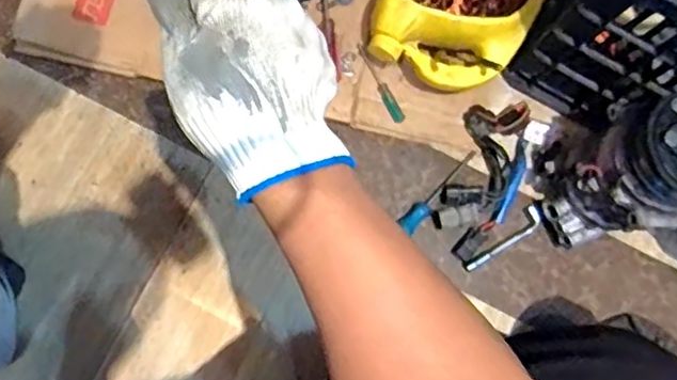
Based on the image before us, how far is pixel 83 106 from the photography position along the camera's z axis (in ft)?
2.637

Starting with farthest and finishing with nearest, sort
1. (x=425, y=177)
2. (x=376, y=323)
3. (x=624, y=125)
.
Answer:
(x=425, y=177) → (x=624, y=125) → (x=376, y=323)

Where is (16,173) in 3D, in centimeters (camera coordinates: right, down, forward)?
(-40.7, -2.0, 76.4)

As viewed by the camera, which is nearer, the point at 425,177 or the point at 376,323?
the point at 376,323

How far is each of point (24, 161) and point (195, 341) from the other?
1.034ft

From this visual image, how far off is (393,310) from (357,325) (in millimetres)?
18

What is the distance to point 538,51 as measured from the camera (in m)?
0.814

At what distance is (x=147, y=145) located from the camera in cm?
80.3

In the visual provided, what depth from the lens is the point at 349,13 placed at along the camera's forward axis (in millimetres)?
864

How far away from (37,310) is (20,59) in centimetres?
32.8

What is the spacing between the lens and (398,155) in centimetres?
84.8

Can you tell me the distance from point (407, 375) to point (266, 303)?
0.516m

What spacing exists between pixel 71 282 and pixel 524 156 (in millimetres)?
602

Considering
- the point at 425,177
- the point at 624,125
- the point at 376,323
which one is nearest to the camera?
the point at 376,323

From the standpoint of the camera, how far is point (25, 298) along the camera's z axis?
742 millimetres

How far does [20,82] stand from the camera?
0.794 meters

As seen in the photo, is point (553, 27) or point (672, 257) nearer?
point (553, 27)

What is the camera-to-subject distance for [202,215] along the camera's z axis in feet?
2.609

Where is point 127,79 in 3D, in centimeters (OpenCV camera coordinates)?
(-28.2, -14.8, 81.9)

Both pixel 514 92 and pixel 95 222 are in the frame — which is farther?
pixel 514 92

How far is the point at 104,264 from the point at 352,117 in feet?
1.213

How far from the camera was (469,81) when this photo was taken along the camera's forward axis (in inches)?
32.26

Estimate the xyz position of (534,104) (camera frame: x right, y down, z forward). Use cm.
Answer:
(25.9, -11.6, 88.8)
